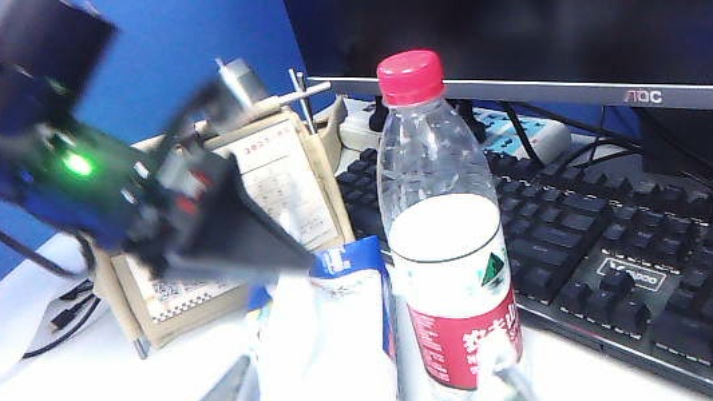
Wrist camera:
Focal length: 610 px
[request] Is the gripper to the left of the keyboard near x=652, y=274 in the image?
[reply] yes
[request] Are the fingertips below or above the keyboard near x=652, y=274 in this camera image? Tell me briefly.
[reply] The fingertips appear below the keyboard near x=652, y=274 in the camera image.
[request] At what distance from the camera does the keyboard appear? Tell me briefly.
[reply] Looks like 15.7 in.
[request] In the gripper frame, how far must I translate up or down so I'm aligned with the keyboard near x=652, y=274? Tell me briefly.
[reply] The gripper should go 8.2 in down.
